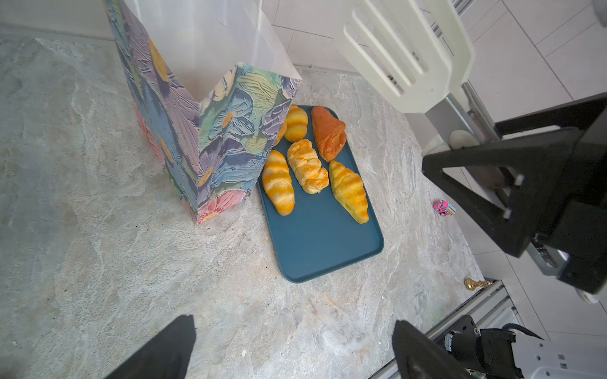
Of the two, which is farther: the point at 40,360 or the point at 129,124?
the point at 129,124

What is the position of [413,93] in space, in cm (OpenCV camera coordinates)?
(7.4, -6.0, 15.2)

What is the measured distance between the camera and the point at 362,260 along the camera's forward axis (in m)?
0.483

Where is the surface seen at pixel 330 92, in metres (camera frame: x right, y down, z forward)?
(0.076, -0.267, 0.662)

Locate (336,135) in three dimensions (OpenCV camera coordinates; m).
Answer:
(0.078, -0.122, 0.539)

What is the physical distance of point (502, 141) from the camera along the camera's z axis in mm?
131

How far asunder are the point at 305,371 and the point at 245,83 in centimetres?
40.8

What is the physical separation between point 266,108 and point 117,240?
0.975 ft

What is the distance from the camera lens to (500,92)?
0.626 meters

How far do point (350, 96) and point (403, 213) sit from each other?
36.9 cm

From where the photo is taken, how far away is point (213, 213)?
14.76 inches

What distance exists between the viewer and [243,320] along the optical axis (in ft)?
1.113

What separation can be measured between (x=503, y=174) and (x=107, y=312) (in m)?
0.447

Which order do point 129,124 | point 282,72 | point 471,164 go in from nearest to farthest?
point 471,164, point 282,72, point 129,124

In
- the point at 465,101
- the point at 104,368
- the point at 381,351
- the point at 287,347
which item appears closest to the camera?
the point at 465,101

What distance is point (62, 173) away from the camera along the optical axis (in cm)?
31.2

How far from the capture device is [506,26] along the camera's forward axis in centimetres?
60.2

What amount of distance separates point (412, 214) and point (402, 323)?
1.927 ft

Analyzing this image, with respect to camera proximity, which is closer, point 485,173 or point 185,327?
point 185,327

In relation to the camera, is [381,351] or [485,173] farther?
[381,351]

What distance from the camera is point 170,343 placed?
0.068 meters

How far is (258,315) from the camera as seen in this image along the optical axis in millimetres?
352

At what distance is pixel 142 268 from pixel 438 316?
2.052 ft
